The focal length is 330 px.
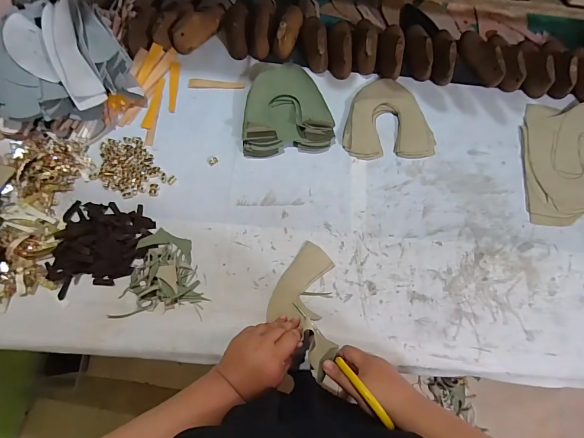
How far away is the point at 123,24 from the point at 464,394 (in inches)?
59.22

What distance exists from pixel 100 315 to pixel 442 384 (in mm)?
1180

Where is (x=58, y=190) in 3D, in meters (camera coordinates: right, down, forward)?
(-0.417, -0.051, 0.592)

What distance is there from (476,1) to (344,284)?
61.3cm

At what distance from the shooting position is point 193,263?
56.0cm

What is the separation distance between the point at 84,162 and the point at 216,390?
0.471 m

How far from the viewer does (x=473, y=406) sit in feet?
3.898

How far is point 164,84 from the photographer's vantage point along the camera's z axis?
2.216 feet

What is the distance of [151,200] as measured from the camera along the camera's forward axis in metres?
0.596

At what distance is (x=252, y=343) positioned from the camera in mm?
438

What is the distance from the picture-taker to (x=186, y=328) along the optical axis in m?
0.526

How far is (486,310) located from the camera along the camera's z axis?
55.8 centimetres

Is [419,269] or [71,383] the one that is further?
[71,383]

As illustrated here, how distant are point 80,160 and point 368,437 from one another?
0.632 meters

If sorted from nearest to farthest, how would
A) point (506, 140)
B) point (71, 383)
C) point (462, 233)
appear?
point (462, 233), point (506, 140), point (71, 383)

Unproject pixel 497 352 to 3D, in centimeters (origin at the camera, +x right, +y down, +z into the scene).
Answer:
(33.0, 21.4, 53.4)

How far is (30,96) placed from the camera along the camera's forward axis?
57.9 cm

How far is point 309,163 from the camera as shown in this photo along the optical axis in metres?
0.627

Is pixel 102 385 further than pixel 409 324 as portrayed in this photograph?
Yes

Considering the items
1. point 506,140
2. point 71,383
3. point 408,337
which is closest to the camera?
point 408,337

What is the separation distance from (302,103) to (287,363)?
0.457m

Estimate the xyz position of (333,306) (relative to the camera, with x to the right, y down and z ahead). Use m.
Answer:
(0.069, 0.145, 0.549)
